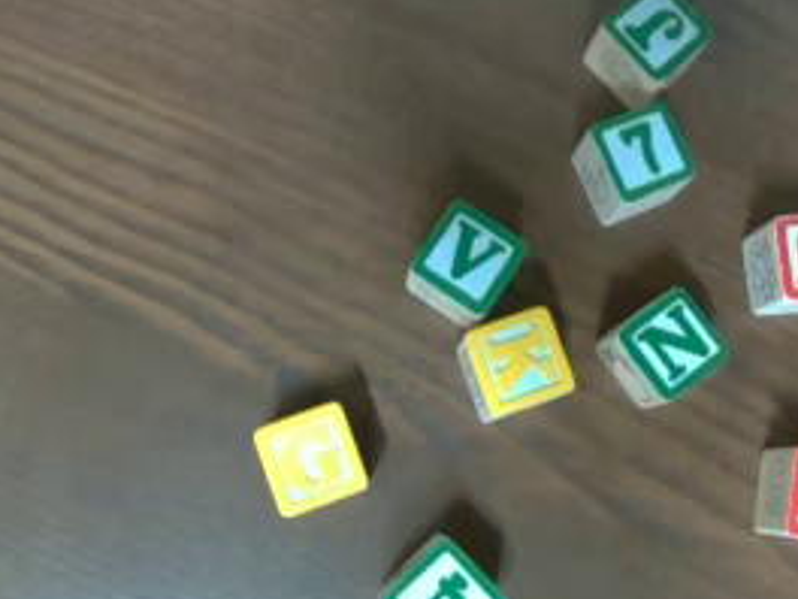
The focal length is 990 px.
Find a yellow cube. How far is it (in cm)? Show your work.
Pixel: (309, 452)
Edges: (295, 414), (325, 503)
Size in pixels = √((325 − 295)² + (503 − 414)²) = 94 px
True size ≈ 3.0 cm
Depth = focal length × true size / size in pixels = 990 × 3.0 / 94 = 31.6 cm
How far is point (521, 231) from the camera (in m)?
0.364
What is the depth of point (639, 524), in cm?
35.4
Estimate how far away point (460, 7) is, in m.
0.373
